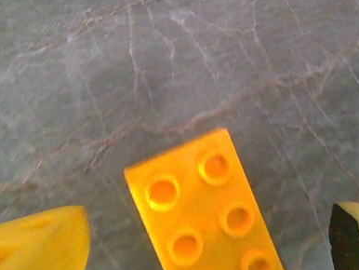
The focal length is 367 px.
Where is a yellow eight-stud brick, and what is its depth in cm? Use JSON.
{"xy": [197, 218], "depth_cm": 10.1}
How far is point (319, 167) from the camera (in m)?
0.123
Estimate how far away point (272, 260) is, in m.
0.107
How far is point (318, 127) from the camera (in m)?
0.124
